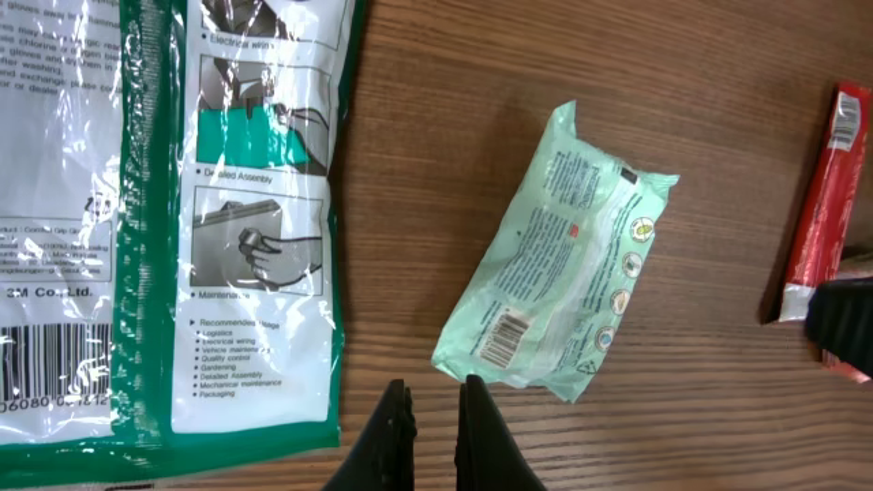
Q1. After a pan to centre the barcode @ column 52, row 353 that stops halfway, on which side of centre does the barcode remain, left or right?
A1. left

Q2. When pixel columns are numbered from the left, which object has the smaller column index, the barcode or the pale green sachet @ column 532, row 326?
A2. the barcode

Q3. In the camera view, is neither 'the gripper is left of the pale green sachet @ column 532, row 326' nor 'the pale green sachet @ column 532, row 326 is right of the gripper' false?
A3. yes

